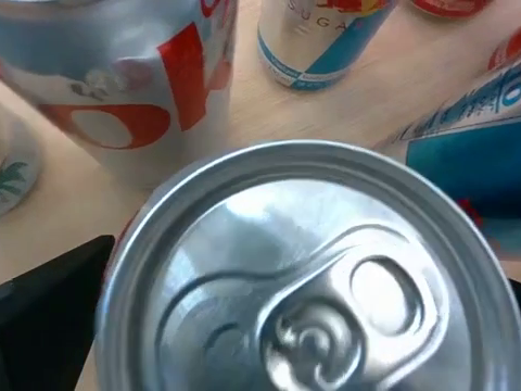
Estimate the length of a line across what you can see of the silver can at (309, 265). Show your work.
Physical size ~ 6.8 cm
Opposite edges: (109, 265), (499, 265)
Size in pixels = 499 - 109 = 390 px
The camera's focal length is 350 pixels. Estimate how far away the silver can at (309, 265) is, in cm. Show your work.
Depth = focal length * physical size / size in pixels = 350 * 6.8 / 390 = 6.1 cm
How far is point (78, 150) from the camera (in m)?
0.174
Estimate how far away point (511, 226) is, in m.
0.079
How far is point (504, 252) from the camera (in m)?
0.088
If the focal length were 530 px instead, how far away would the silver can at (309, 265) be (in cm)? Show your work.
Depth = focal length * physical size / size in pixels = 530 * 6.8 / 390 = 9.2 cm
